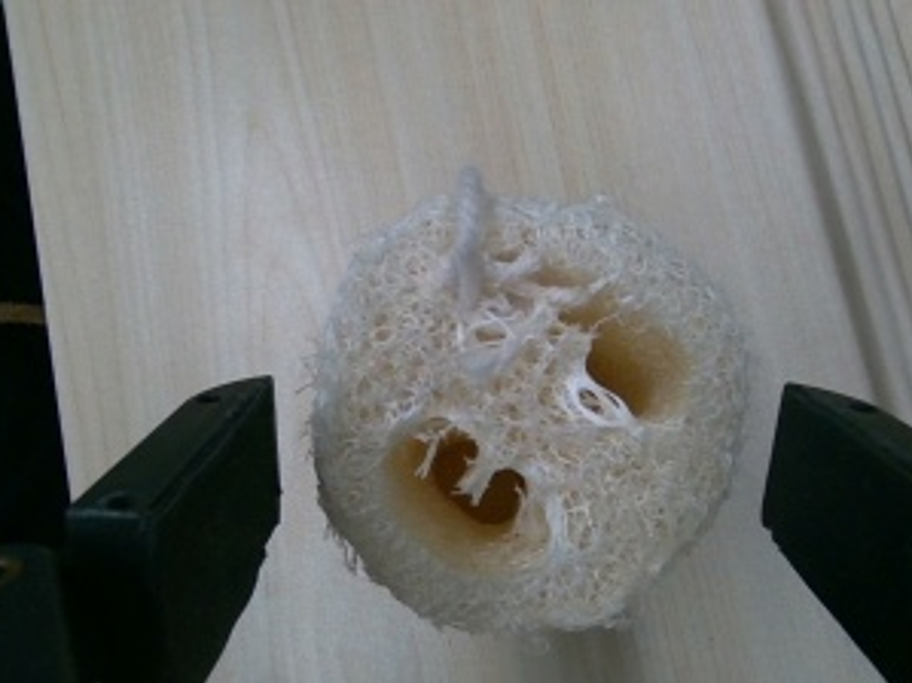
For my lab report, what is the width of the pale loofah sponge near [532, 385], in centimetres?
Approx. 5.8 centimetres
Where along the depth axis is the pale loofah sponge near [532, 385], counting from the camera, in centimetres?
Approx. 9.0 centimetres
